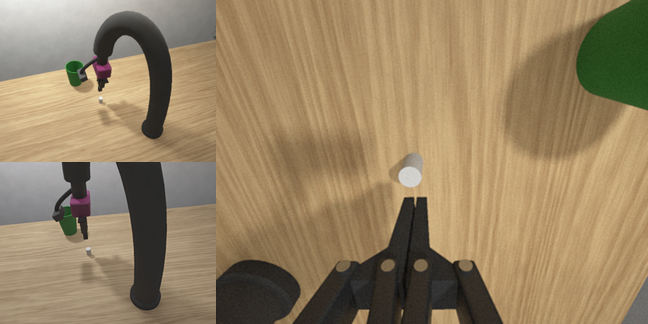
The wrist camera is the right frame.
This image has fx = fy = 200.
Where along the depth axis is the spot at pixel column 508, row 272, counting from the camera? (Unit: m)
0.237 metres.
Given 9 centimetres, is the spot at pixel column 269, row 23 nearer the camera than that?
No.
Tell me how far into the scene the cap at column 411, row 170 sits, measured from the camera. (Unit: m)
0.151 metres.
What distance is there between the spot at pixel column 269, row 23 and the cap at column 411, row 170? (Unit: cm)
14.6 centimetres.
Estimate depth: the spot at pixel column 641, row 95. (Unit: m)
0.104 metres.
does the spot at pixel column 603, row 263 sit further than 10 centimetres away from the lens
Yes.
